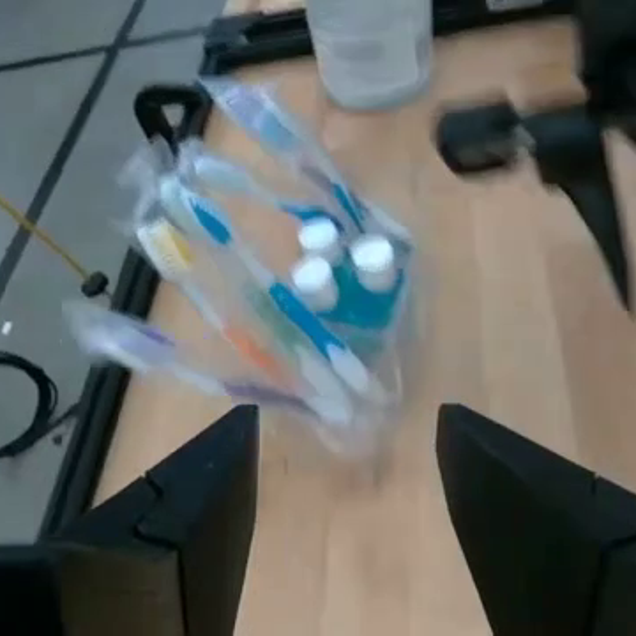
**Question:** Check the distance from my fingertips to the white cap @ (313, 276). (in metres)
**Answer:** I'd put it at 0.208 m.

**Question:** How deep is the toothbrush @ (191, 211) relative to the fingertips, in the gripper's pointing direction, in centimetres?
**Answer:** The toothbrush @ (191, 211): 15.8 cm.

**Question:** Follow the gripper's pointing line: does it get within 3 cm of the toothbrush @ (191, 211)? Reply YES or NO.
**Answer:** NO

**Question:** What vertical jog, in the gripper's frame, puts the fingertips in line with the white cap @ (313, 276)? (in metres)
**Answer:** You'd move 0.027 m down.

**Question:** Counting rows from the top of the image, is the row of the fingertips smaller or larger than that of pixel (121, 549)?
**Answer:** The row number is smaller for the fingertips.

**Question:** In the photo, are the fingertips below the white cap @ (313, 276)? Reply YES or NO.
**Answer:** YES.

